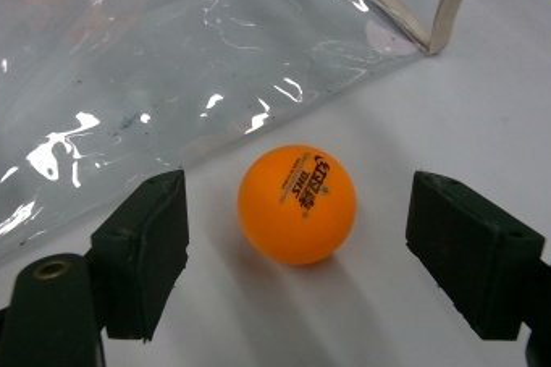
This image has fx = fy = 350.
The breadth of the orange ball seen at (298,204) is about 4 centimeters.
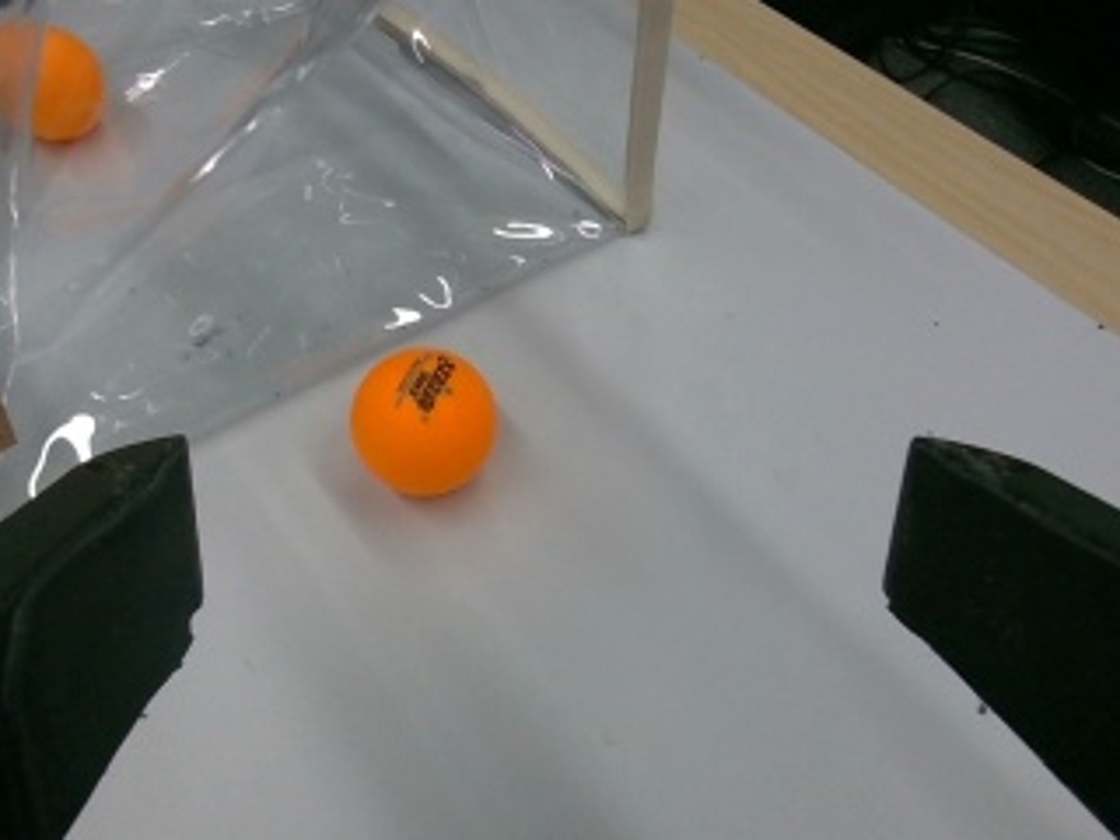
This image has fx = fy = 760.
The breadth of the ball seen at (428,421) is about 4 centimeters.
